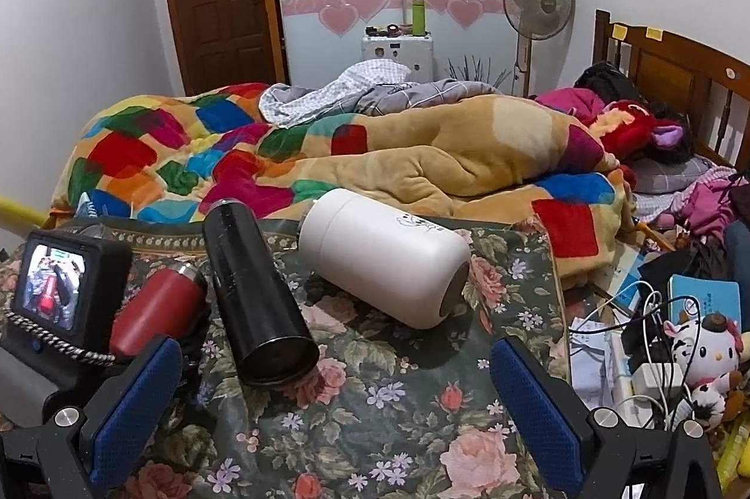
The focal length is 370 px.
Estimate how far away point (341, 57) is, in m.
1.94
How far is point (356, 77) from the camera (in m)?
0.95
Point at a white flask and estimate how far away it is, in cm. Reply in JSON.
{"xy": [404, 263], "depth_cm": 25.8}
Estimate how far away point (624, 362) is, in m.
0.39
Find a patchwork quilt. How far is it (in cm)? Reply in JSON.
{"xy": [154, 159], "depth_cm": 76.1}
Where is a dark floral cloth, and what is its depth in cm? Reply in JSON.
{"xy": [381, 482], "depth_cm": 20.1}
